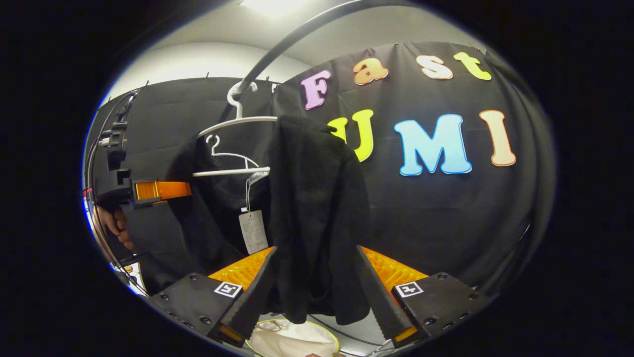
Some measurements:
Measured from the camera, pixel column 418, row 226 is 61.1 cm away.
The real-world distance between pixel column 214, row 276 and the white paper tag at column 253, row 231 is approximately 21.0 cm.
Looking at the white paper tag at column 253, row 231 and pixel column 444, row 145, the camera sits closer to the white paper tag at column 253, row 231.
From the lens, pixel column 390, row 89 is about 62.2 cm away.
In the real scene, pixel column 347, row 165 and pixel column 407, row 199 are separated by 55.3 cm, point to point.
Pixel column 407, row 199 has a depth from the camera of 64.6 cm.
